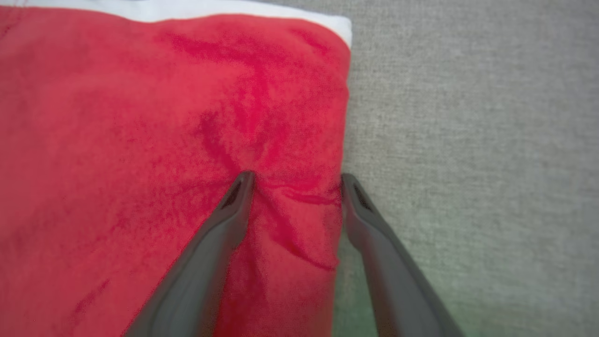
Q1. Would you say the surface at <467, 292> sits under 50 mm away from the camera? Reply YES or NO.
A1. NO

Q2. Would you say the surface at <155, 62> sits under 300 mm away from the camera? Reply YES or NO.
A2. YES

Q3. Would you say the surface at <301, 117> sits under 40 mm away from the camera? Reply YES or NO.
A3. NO

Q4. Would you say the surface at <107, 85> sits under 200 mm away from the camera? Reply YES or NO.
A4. YES

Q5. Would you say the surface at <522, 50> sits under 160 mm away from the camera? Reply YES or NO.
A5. YES

